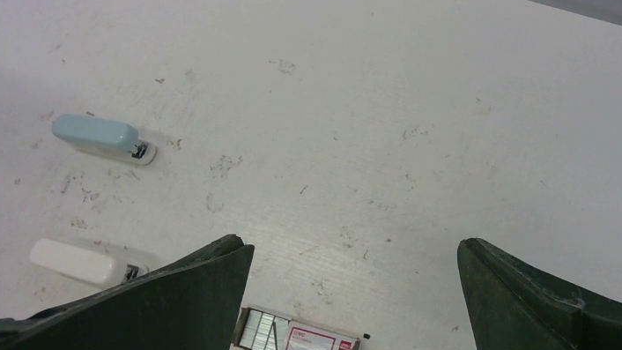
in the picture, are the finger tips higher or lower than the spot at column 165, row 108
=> lower
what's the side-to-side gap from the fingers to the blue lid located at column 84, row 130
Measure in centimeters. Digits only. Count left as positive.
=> +29.4
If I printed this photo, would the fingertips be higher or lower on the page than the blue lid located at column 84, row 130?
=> lower
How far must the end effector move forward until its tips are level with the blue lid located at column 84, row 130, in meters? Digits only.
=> 0.235
